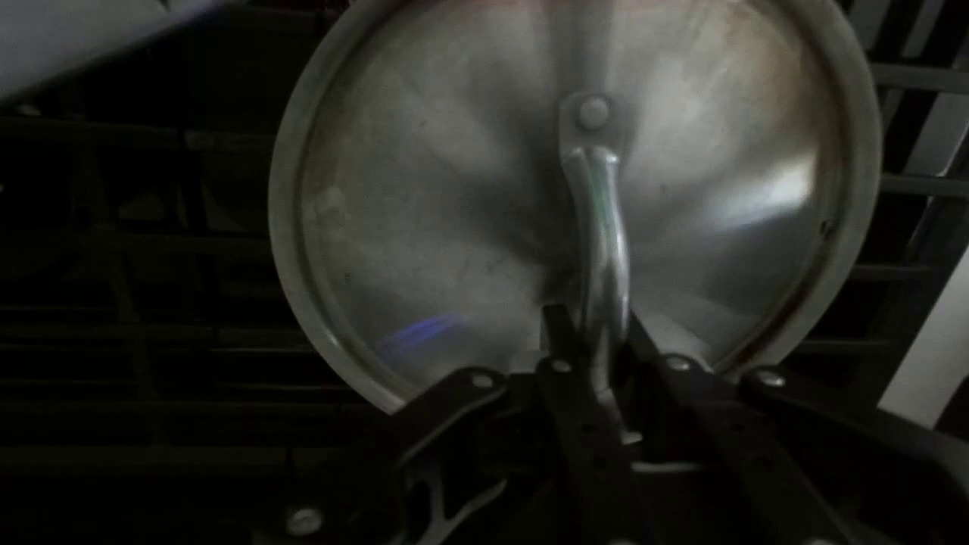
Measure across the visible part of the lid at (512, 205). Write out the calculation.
True size ≈ 18.0 cm
Edges: (269, 205), (873, 205)
Size in pixels = 873 - 269 = 604 px
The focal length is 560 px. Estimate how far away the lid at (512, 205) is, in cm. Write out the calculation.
Depth = focal length * true size / size in pixels = 560 * 18.0 / 604 = 16.7 cm
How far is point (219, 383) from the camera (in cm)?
31.6
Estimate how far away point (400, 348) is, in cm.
18.7
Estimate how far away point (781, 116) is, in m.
0.157
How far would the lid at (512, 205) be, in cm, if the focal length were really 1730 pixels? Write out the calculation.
Depth = focal length * true size / size in pixels = 1730 * 18.0 / 604 = 51.6 cm
